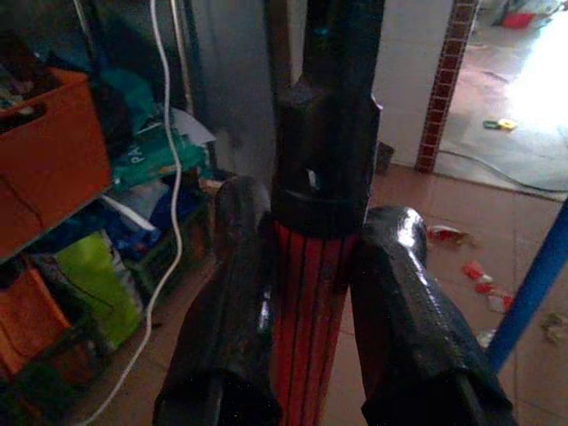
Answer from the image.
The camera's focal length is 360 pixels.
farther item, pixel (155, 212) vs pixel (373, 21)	Pixel (155, 212).
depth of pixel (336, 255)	83 millimetres.
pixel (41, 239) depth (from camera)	688 millimetres.
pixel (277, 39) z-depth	801 millimetres.
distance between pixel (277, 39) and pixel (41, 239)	639 millimetres.
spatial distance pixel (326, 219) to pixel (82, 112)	645 millimetres.
